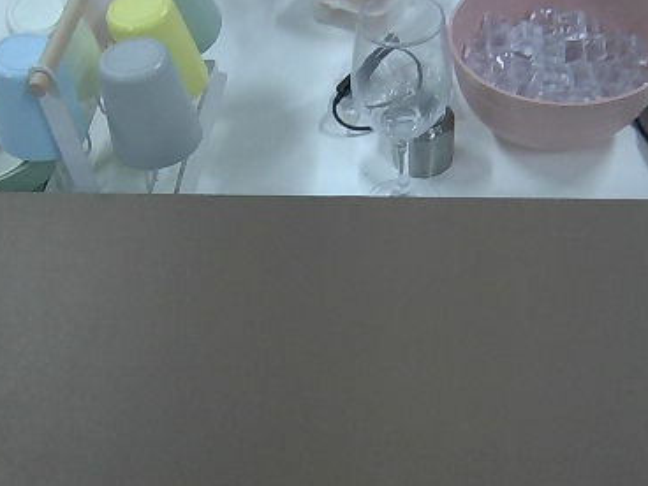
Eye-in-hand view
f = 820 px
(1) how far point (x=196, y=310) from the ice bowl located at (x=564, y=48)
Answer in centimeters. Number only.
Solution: 43
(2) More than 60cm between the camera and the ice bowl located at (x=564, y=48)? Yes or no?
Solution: yes
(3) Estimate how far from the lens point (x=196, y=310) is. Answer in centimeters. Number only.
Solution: 55
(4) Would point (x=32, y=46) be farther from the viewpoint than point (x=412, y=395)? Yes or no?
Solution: yes
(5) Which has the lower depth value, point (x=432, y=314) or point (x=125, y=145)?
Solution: point (x=432, y=314)
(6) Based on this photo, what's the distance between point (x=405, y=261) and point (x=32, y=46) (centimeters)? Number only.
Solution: 34
